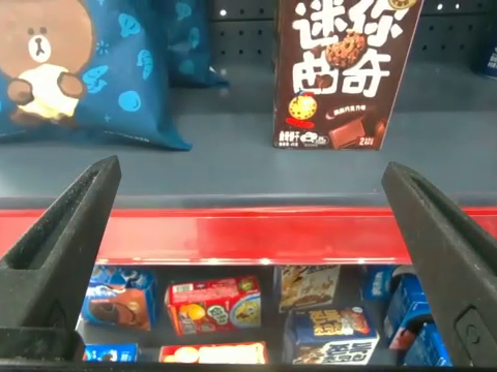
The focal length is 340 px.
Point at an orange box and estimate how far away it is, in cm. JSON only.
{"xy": [214, 305], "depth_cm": 58.5}
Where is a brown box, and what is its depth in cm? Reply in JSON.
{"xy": [345, 37], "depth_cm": 24.2}
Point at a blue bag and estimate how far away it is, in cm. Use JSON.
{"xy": [74, 81], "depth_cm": 27.7}
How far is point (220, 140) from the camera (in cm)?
32.5
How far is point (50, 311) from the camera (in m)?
0.075
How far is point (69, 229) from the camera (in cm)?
8.8
